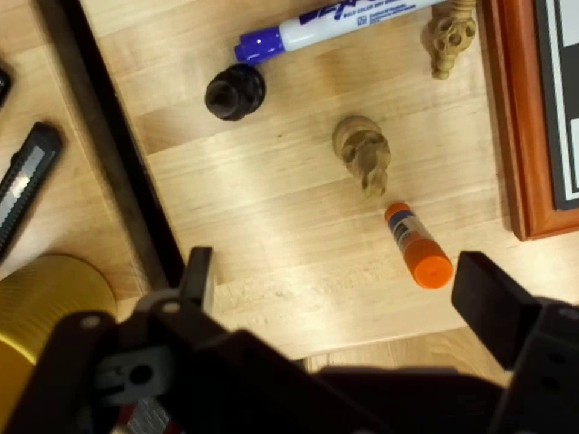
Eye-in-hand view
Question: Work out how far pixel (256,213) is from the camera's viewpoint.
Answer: roughly 308 millimetres

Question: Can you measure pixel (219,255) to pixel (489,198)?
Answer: roughly 186 millimetres

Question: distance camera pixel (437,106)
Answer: roughly 275 millimetres

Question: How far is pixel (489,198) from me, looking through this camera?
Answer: roughly 294 millimetres

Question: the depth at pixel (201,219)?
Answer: roughly 313 millimetres

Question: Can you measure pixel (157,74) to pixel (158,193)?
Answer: roughly 81 millimetres

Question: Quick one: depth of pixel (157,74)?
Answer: roughly 278 millimetres

